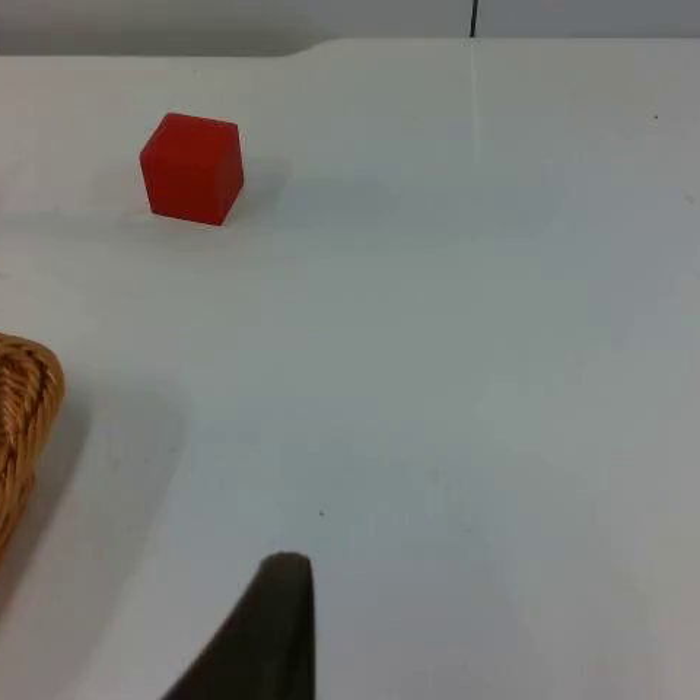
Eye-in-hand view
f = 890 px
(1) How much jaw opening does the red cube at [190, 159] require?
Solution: 7.0 centimeters.
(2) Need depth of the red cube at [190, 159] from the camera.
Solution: 55.8 centimeters.
